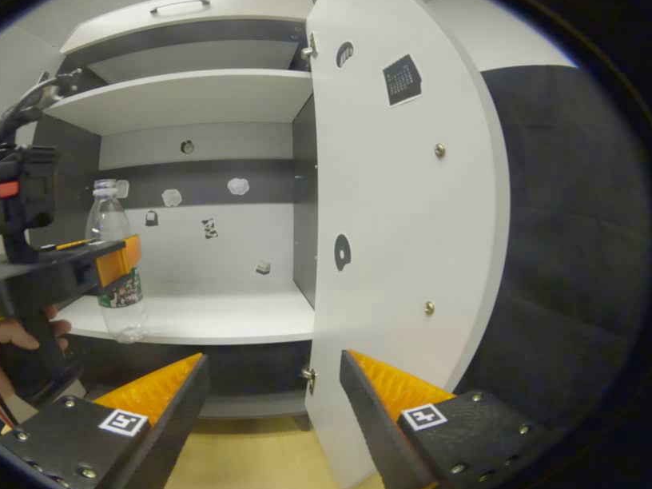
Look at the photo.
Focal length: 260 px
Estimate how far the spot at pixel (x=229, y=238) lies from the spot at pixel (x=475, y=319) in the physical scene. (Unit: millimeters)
About 531 mm apart.
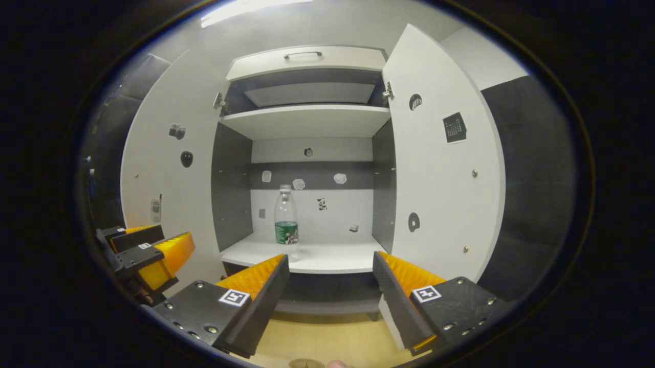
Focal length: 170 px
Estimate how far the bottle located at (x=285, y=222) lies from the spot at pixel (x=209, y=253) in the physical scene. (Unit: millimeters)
About 225 mm apart.
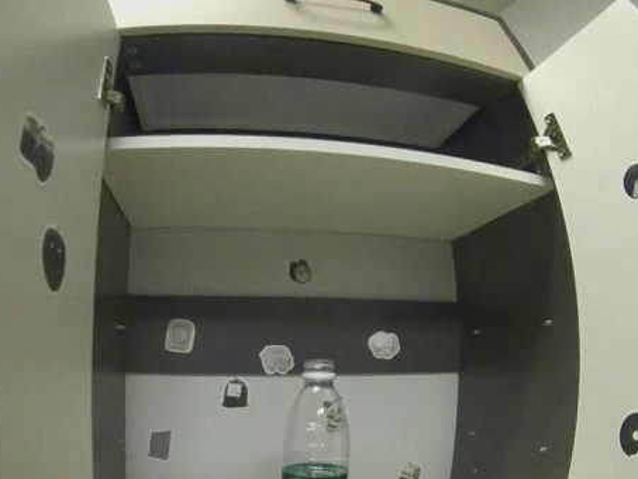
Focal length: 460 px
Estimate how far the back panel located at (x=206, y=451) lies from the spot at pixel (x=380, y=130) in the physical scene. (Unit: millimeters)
About 597 mm apart.
